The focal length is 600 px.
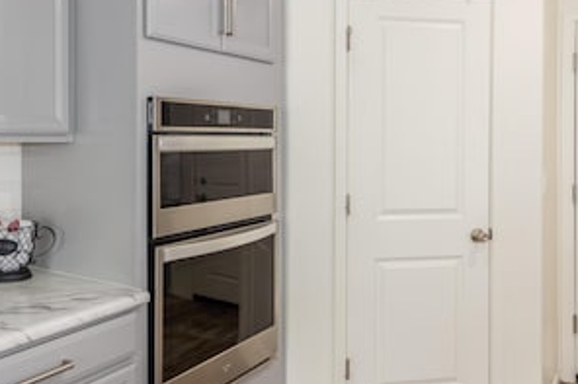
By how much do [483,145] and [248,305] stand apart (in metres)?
1.31

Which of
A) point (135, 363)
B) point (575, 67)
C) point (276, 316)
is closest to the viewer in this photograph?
point (135, 363)

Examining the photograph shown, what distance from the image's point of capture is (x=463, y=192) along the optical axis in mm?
2839

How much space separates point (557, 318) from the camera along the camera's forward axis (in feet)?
11.7

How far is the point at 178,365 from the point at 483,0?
205cm

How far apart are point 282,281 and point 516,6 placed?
164 centimetres

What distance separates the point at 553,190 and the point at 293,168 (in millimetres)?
1597

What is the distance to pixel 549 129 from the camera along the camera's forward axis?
3178 mm

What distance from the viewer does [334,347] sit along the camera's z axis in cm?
274

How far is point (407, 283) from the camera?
2.81 meters

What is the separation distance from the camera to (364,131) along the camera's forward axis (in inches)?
106

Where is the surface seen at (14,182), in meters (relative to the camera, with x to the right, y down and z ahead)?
(-0.98, -0.04, 2.08)

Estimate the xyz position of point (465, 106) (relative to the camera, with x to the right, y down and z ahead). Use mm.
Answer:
(794, -399, 2800)

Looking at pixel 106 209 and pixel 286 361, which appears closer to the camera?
pixel 106 209

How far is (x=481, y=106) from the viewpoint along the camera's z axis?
9.23 ft

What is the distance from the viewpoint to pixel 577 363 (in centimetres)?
359

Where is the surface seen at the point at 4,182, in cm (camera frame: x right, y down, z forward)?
(-100, -4, 204)

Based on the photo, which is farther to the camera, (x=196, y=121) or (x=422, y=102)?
(x=422, y=102)

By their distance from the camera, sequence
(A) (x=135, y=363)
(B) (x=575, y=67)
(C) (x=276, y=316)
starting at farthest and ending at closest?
(B) (x=575, y=67)
(C) (x=276, y=316)
(A) (x=135, y=363)

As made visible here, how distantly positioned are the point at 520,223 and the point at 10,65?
230 centimetres

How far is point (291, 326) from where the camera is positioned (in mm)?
2683

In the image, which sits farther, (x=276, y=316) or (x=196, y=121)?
(x=276, y=316)

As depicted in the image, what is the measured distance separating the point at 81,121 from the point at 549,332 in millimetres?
2612
